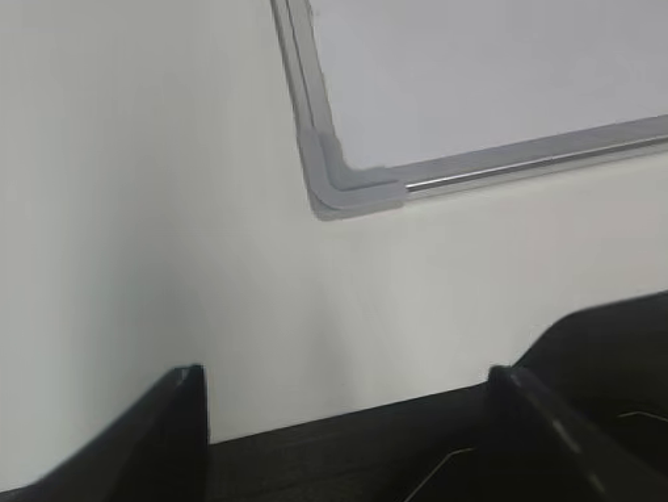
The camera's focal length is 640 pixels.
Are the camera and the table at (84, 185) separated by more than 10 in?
Yep

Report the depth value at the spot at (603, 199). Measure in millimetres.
332 mm

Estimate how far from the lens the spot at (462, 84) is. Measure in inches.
13.4 in

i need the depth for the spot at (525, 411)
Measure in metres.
0.099 m

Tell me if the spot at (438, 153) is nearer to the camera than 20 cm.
Nope

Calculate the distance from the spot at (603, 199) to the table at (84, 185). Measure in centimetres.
26.5 cm

